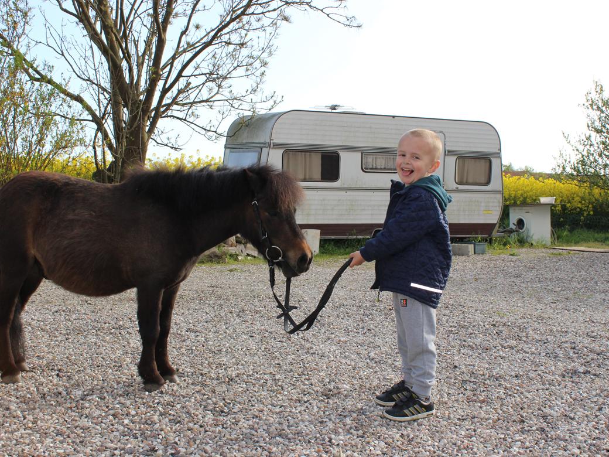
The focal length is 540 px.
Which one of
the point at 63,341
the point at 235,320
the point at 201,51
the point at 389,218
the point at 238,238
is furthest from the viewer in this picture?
the point at 238,238

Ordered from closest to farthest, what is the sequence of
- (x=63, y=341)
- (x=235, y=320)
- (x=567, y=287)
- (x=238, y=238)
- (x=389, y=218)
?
(x=389, y=218), (x=63, y=341), (x=235, y=320), (x=567, y=287), (x=238, y=238)

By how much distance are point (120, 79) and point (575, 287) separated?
8.54 m

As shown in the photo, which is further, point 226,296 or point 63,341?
point 226,296

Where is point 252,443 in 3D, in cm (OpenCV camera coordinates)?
(-28, 116, 290)

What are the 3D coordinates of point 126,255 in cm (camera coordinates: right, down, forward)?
(-120, 18, 364)

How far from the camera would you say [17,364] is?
4.07 meters

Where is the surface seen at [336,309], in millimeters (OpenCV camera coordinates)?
(401, 999, 6595)

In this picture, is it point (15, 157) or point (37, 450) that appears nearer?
point (37, 450)

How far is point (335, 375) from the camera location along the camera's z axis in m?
4.04

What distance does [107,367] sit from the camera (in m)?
4.18

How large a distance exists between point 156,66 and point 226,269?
13.2 ft

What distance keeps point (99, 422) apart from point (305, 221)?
358 inches

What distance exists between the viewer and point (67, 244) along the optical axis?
366 cm

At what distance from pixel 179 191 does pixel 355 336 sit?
2.47 meters

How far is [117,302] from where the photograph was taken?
6.87m

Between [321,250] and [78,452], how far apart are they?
9918 mm

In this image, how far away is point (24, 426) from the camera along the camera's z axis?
122 inches

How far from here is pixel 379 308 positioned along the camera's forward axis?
21.8ft

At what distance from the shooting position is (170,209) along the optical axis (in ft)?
12.3

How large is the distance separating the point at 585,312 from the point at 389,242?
4.85 m

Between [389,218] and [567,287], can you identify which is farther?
[567,287]

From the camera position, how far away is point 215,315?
20.1ft
